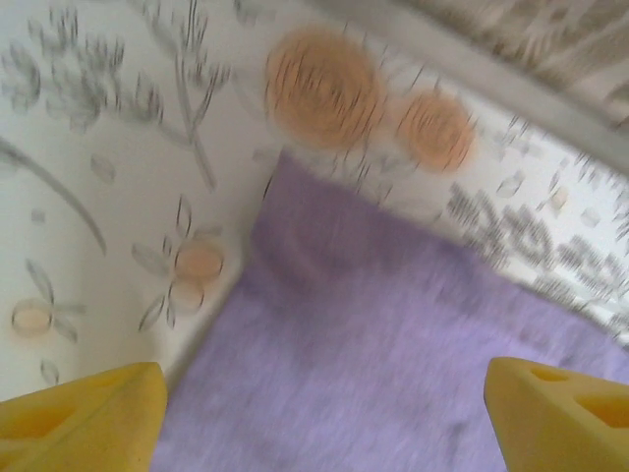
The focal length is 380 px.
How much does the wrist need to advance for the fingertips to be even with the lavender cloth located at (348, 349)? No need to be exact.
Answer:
2 cm
